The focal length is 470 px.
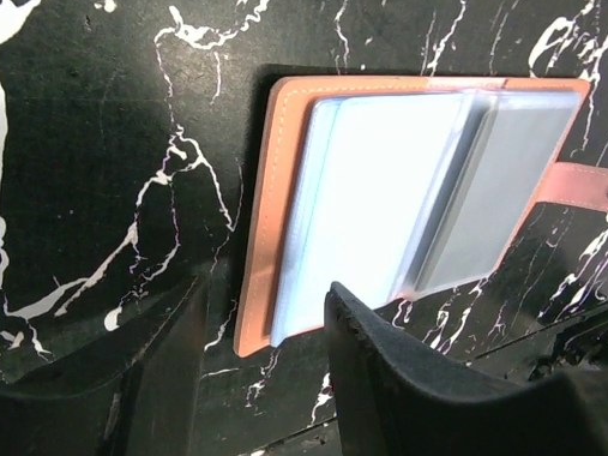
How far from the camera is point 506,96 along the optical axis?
0.174 metres

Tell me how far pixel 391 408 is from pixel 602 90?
0.717ft

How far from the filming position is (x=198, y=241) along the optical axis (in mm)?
146

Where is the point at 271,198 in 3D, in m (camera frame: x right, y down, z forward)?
(-0.010, -0.009, 0.143)

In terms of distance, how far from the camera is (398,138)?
157mm

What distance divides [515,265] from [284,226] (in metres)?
0.185

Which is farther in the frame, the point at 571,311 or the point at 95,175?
the point at 571,311

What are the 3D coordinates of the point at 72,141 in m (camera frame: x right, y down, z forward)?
(-0.055, -0.021, 0.108)

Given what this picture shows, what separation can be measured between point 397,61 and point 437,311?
15.5 centimetres

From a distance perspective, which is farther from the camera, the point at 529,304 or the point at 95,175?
the point at 529,304

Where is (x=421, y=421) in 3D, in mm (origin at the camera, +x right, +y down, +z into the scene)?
(14, 23, 56)

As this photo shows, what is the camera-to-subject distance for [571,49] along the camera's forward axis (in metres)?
0.194

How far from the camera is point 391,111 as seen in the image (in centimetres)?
14.9

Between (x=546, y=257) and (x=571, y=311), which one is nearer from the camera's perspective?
(x=546, y=257)

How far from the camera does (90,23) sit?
0.097 m

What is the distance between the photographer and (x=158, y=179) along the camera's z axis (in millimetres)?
126

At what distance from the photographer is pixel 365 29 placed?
0.445 ft

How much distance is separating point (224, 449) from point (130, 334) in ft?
0.508

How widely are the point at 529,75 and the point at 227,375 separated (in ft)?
0.556

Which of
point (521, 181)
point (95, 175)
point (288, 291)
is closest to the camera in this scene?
point (95, 175)

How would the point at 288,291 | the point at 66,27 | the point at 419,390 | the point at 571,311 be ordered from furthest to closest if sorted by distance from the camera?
1. the point at 571,311
2. the point at 288,291
3. the point at 66,27
4. the point at 419,390

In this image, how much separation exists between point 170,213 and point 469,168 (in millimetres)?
115

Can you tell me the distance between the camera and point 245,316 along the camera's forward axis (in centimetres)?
16.6
